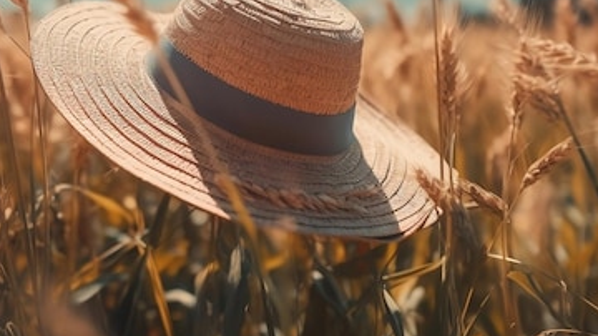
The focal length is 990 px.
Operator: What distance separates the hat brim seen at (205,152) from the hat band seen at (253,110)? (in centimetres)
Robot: Approximately 6.4 cm.
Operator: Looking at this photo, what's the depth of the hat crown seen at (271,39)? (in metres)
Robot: Approximately 0.838 m.
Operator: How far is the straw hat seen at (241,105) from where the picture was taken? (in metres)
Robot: Approximately 0.840 m.
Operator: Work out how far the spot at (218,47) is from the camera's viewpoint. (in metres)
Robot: Approximately 0.847 m.
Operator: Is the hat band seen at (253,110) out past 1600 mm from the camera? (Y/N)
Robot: N.
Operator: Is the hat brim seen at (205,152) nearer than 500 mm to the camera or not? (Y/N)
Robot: N.
